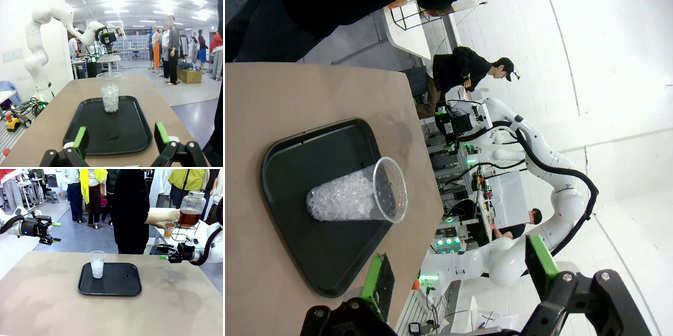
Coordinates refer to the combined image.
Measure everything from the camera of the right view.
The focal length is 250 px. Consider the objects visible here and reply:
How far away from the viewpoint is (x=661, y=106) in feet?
10.985

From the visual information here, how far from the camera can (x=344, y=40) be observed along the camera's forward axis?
6.142 feet

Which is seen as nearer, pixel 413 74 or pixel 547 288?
pixel 547 288

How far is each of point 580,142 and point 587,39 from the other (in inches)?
69.77

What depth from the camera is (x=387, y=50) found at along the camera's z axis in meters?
2.656

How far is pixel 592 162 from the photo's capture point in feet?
13.418

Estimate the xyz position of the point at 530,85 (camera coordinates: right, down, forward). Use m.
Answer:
(1.203, -1.543, 3.723)

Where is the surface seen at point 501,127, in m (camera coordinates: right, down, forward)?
(0.170, -0.201, 0.895)

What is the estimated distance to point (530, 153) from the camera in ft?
2.702

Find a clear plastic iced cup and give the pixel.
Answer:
[359, 198]

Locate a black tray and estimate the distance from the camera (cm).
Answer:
(303, 157), 36.2 cm

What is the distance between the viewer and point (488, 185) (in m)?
2.884

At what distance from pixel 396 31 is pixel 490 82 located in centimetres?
326.9

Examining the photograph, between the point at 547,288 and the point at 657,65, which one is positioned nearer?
the point at 547,288

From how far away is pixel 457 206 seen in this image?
125.29 inches

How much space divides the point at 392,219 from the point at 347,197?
69mm

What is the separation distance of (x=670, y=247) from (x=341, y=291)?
14.116ft

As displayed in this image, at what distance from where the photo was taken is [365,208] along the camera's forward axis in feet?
1.049

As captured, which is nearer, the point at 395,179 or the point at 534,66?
the point at 395,179
